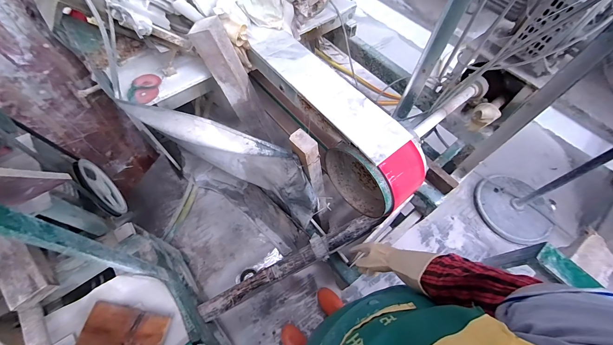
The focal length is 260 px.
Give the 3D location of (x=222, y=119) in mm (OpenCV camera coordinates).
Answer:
(-514, -326, 1599)

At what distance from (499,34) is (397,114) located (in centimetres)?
44.2

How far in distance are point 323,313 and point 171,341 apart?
2.014ft

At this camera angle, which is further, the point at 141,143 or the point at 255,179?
the point at 141,143

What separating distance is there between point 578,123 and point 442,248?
4.929 ft

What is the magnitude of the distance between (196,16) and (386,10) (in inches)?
84.49

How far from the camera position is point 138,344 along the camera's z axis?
0.711m

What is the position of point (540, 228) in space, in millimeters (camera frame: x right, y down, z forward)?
(1176, 281, 1309)

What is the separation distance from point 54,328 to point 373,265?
876 mm

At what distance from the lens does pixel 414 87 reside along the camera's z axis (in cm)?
106.1

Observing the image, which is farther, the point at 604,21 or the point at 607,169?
the point at 607,169

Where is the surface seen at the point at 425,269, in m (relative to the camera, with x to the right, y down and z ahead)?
(0.203, 0.165, 0.446)

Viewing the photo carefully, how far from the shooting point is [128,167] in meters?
1.283

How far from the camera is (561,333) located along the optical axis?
7.52 inches

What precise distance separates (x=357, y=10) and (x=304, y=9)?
1.556 meters

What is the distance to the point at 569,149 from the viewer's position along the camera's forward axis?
1.589 m

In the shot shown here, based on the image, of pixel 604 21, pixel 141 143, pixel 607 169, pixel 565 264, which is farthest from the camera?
pixel 607 169

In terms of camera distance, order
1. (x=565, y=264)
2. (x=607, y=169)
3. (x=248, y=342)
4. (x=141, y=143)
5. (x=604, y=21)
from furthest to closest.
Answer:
(x=607, y=169)
(x=141, y=143)
(x=248, y=342)
(x=604, y=21)
(x=565, y=264)

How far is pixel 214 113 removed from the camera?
155.7 cm

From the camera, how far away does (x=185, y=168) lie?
1.406m

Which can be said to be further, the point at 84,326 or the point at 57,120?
the point at 57,120

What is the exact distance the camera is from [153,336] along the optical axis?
0.724 metres

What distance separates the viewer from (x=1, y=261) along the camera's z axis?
52.0 cm
